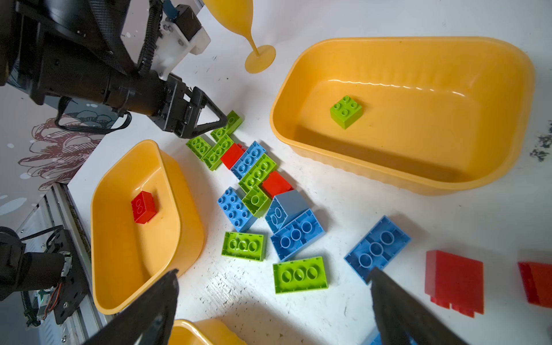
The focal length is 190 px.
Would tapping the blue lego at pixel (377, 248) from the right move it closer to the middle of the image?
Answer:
Yes
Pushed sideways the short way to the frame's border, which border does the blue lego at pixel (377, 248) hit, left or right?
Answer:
Right
